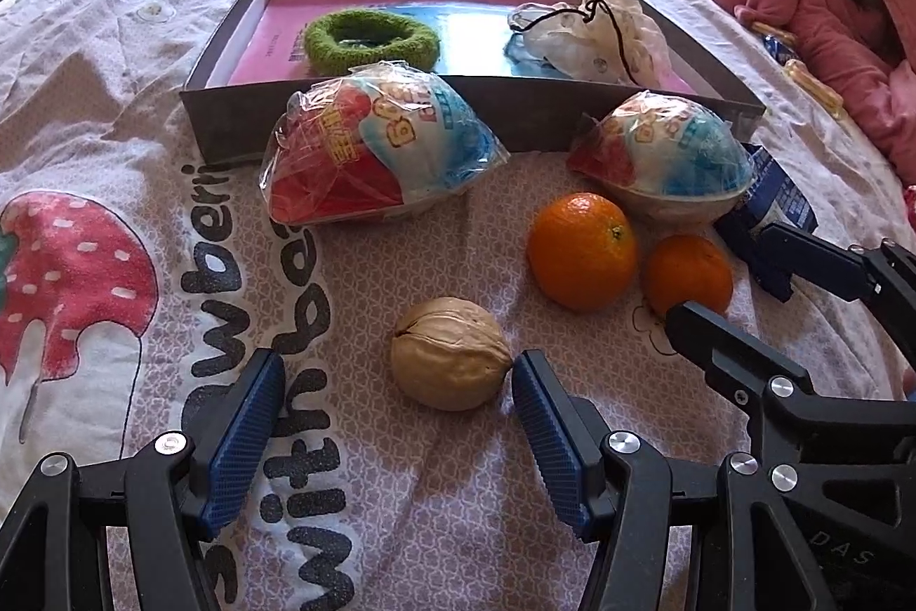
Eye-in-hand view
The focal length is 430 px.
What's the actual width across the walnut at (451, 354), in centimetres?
A grasp on the walnut at (451, 354) requires a jaw opening of about 3.2 centimetres.
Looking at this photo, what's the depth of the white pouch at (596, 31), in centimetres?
From where the picture was taken, the white pouch at (596, 31) is about 19.8 centimetres away.
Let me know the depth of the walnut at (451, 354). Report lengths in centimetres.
The camera is separated from the walnut at (451, 354) by 10.8 centimetres.
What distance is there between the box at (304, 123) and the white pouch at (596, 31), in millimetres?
The vector from the box at (304, 123) to the white pouch at (596, 31) has a length of 173 millimetres.
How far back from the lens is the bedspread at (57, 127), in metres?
The distance between the lens and the bedspread at (57, 127) is 0.195 metres.
